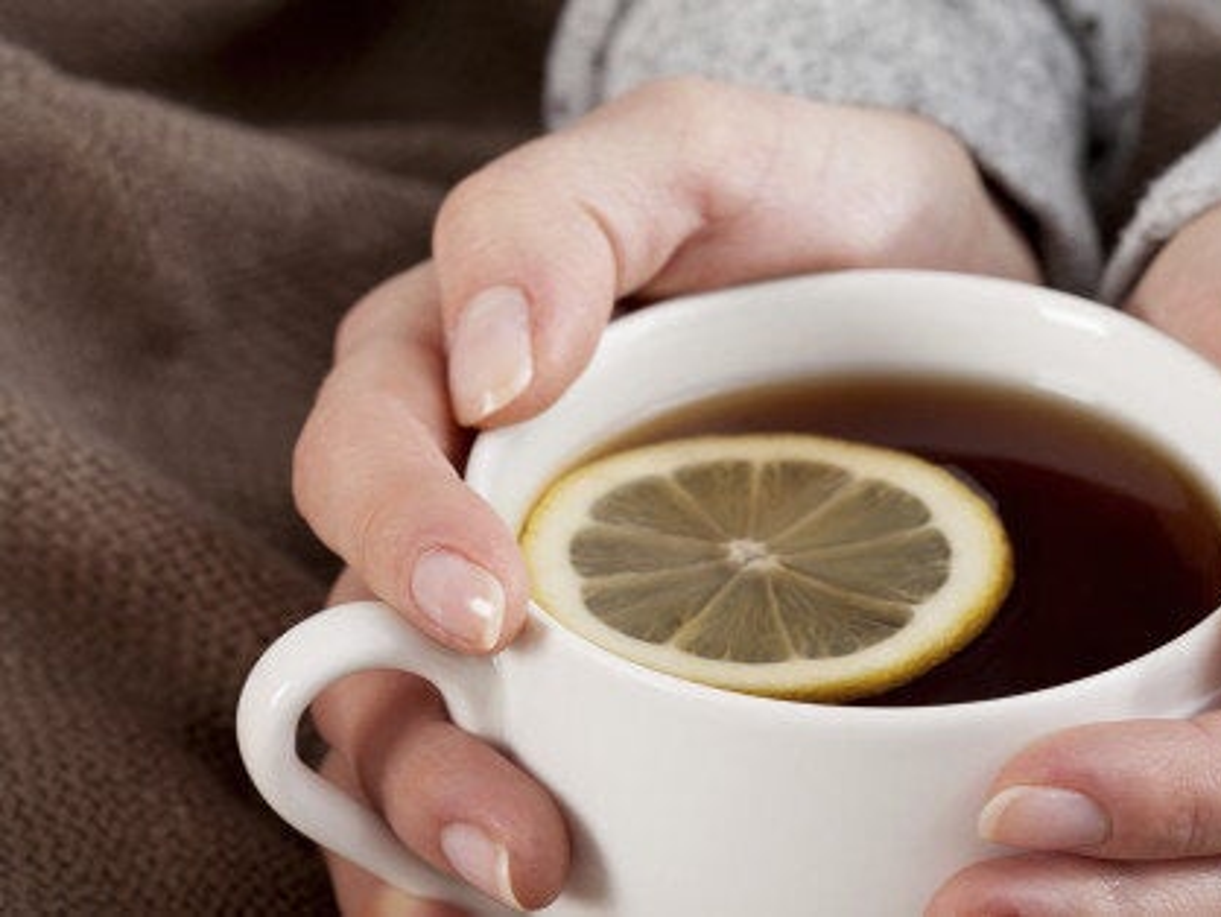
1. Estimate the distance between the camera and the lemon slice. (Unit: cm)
The lemon slice sits 38.8cm from the camera.
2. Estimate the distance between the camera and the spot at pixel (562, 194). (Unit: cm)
The spot at pixel (562, 194) sits 42.2cm from the camera.
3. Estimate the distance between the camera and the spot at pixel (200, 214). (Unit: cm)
The spot at pixel (200, 214) sits 48.5cm from the camera.
